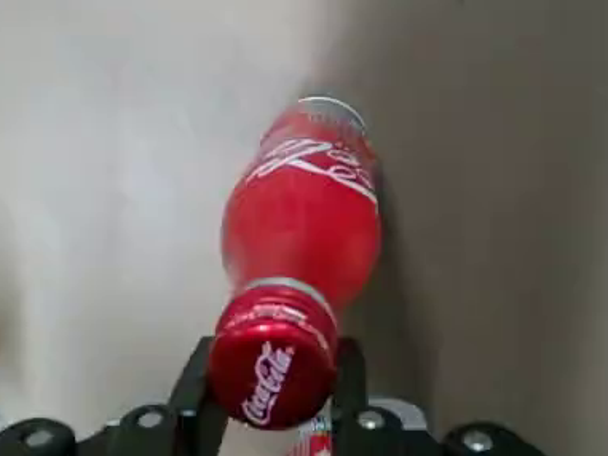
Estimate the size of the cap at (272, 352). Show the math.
True size ≈ 3.1 cm
Opposite edges: (266, 428), (278, 285)
Apparent size = sqrt((278 - 266)^2 + (428 - 285)^2) = 144 px
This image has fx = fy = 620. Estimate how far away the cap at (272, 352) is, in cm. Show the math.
Distance = focal length * true size / apparent size = 620 * 3.1 / 144 = 13.3 cm
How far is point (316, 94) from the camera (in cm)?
32.7
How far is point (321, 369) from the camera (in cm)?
13.3
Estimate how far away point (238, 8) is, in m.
0.318
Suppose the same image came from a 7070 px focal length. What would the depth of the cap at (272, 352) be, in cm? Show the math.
Distance = focal length * true size / apparent size = 7070 * 3.1 / 144 = 152.2 cm
